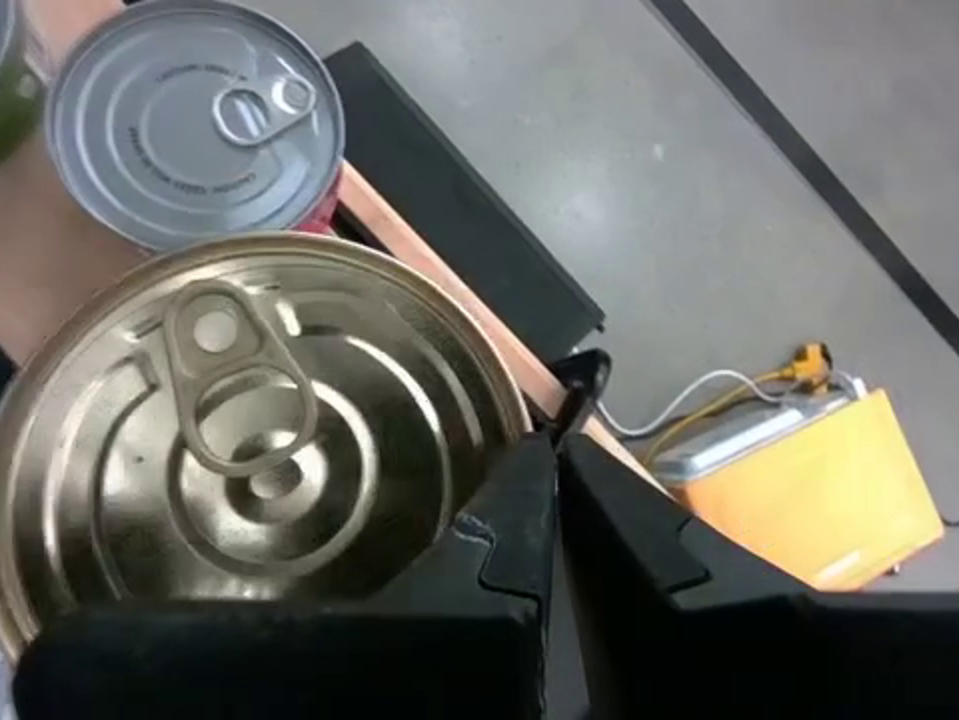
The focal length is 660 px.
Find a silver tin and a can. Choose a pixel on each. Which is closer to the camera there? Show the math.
Silver tin: pixel (256, 423), depth ≈ 12.0 cm
Can: pixel (194, 109), depth ≈ 19.6 cm
Comparison: 12.0 < 19.6
Closer: silver tin
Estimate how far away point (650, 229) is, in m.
1.202
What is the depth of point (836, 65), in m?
1.379
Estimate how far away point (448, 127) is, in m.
1.132
